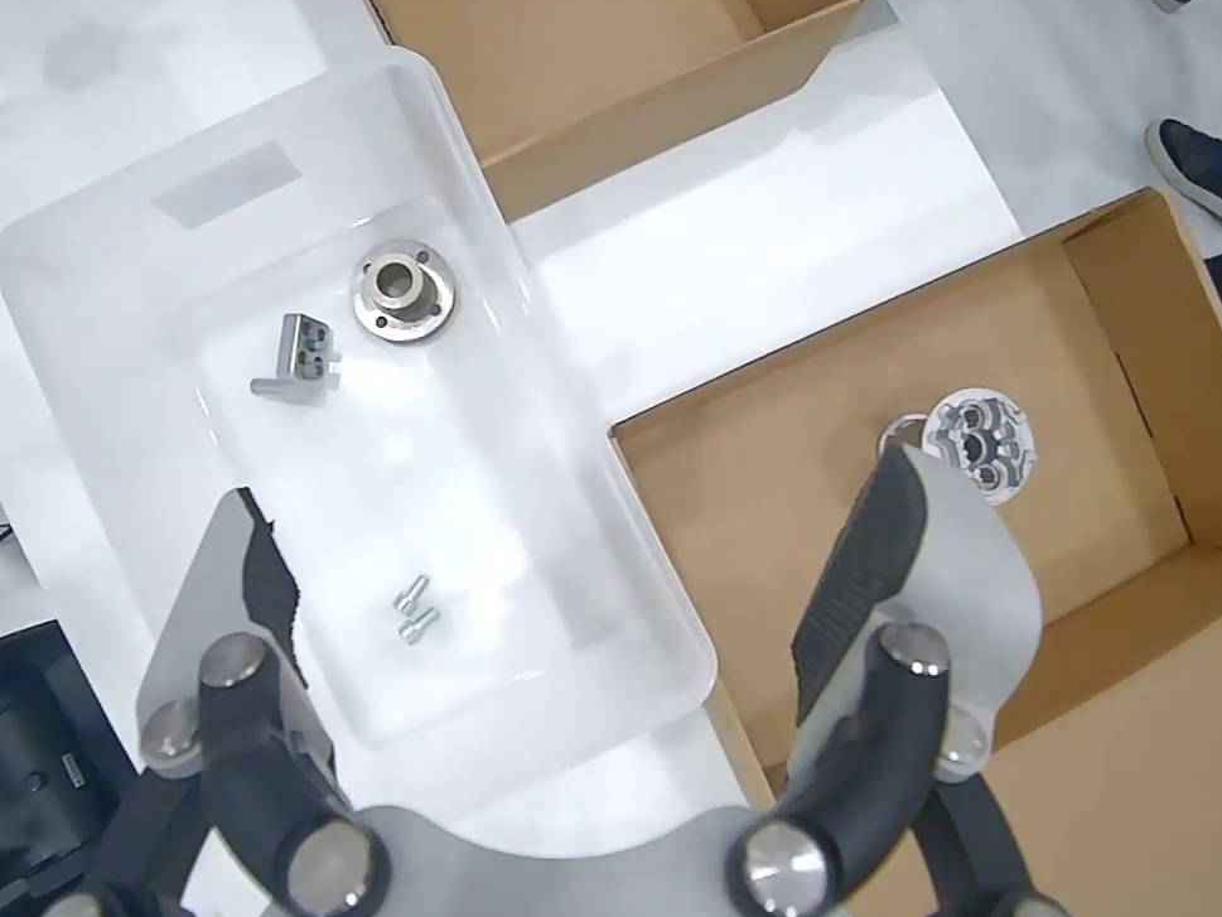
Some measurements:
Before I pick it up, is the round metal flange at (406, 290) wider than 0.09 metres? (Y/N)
N.

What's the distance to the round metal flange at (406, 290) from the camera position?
33.4 centimetres.

